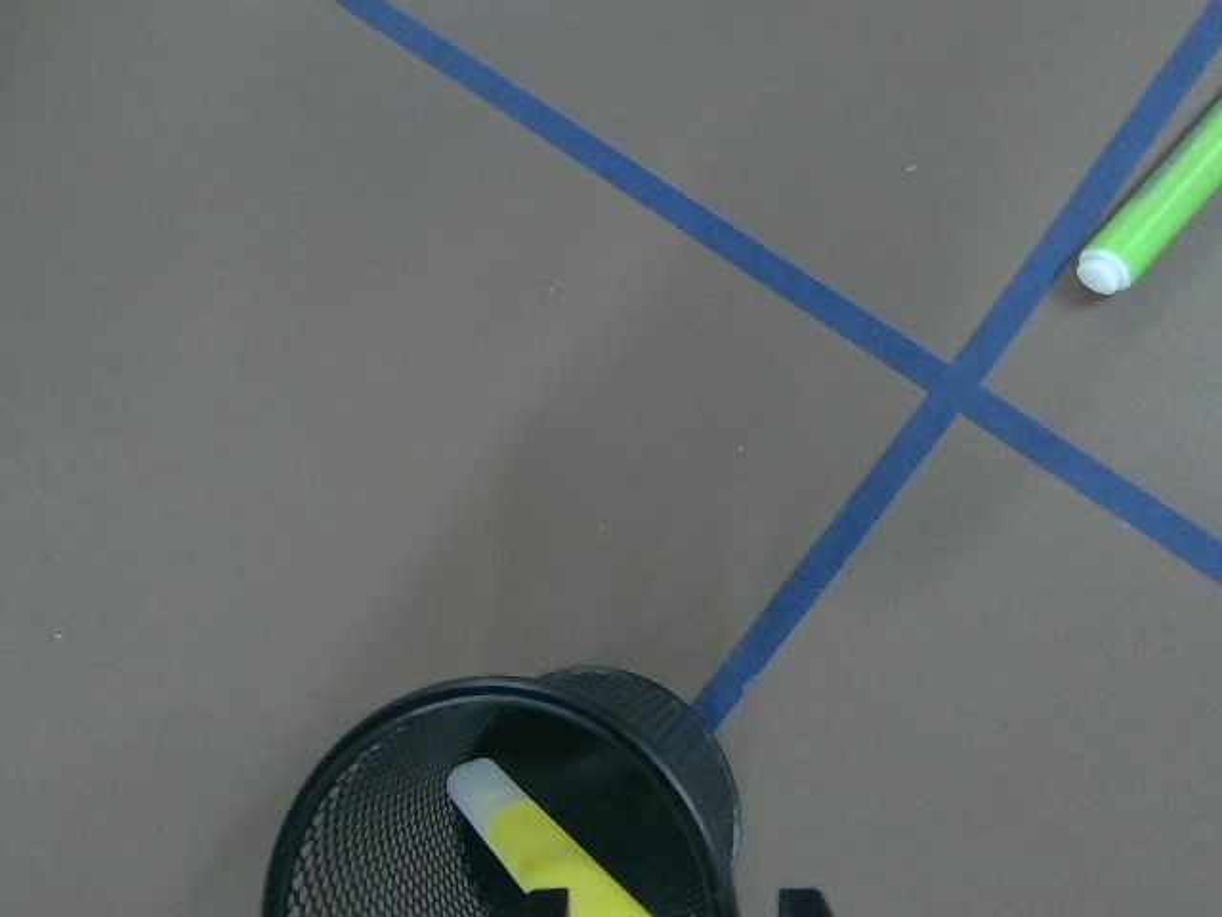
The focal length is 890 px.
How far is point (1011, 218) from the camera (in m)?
0.260
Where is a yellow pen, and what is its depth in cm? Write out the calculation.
Position in the image: (548, 843)
Edge pixels: (515, 882), (565, 831)
Apparent size = √((565 - 515)² + (882 - 831)²) = 71 px
True size ≈ 1.6 cm
Depth = focal length × true size / apparent size = 890 × 1.6 / 71 = 20.1 cm
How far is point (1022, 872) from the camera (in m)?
0.232
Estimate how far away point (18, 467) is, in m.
0.308
